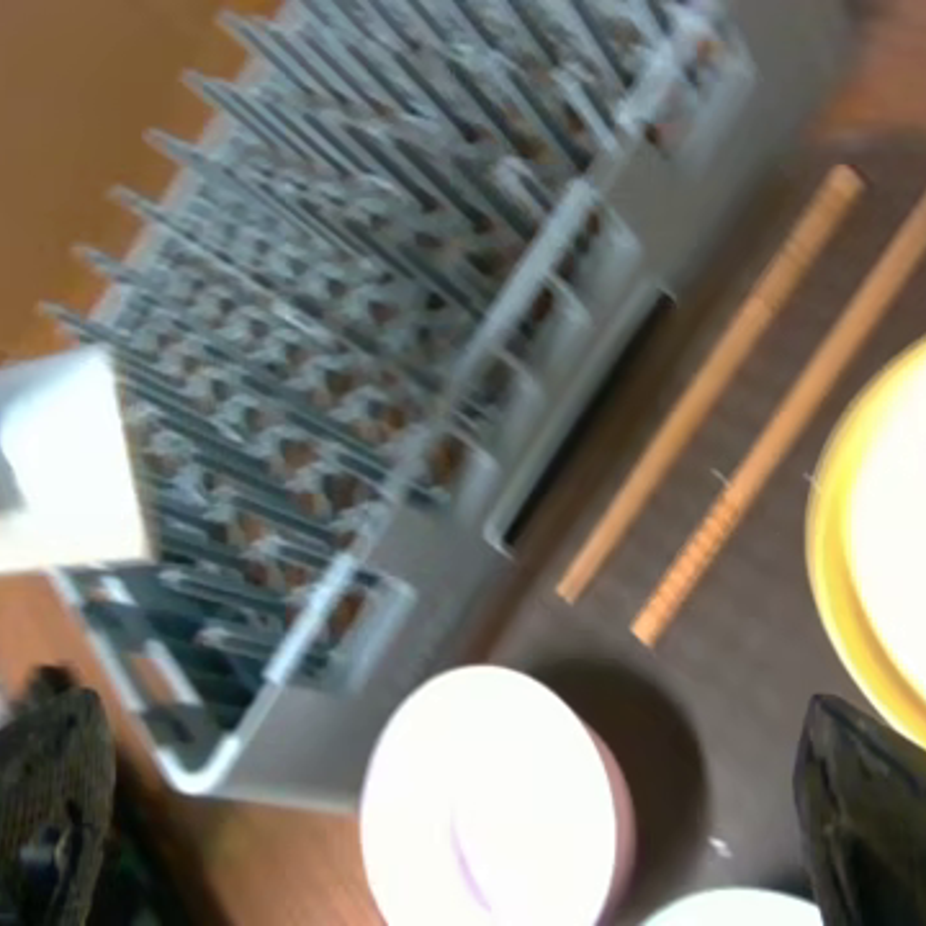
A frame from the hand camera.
Fingertips to the brown serving tray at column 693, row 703, what's the distance? Measure in cm. 28.1 centimeters
